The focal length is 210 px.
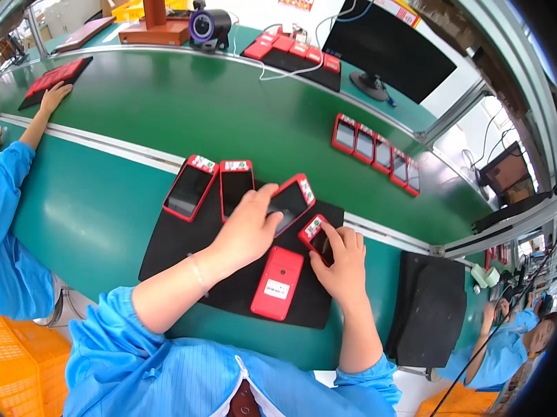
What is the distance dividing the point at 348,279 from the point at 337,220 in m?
0.152

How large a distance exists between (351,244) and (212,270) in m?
0.230

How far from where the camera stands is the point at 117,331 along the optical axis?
0.533 ft

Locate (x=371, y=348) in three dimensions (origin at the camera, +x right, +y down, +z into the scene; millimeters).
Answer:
(168, 238, 283)

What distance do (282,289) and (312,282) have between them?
59 mm

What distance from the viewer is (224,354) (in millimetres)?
208

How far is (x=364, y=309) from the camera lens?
0.303m

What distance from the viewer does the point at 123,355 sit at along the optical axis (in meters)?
0.146

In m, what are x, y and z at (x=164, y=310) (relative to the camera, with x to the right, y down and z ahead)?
(-0.136, 0.127, 0.213)

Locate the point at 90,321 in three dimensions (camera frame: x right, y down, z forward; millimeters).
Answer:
(-218, 139, 152)

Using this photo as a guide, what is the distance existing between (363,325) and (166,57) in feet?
3.618

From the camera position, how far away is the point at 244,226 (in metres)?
0.275

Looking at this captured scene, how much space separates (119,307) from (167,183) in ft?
0.855

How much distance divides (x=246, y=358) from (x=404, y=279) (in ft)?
1.295

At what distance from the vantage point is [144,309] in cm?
20.5

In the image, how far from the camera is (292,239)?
0.393 m

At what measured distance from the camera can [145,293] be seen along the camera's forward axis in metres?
0.215

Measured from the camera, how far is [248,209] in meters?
0.293
